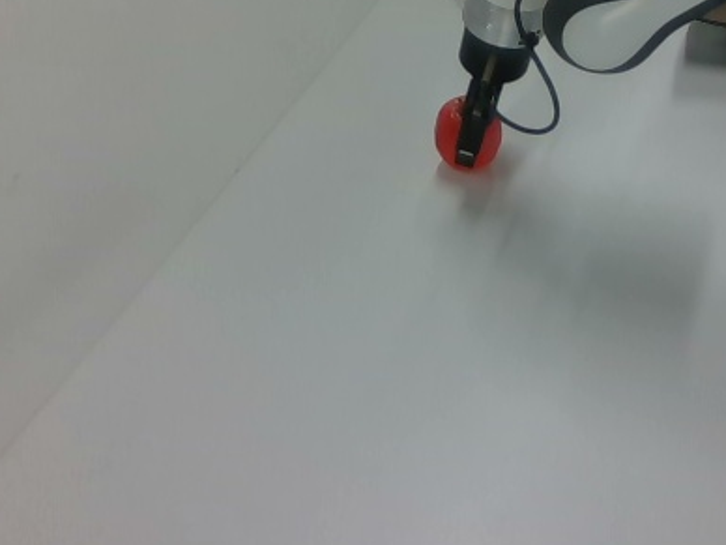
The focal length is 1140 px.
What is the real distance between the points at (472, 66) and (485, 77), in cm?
1.8
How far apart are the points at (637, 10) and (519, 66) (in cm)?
21.3
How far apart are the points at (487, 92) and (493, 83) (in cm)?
1.4
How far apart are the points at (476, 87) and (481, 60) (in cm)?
3.5
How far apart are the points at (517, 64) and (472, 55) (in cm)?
4.6
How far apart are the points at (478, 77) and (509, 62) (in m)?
0.04
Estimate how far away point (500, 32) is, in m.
1.11
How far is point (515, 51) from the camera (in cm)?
114.0
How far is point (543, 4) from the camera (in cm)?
109.9
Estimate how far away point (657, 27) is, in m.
0.97
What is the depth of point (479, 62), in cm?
115.5
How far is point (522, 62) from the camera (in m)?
1.16
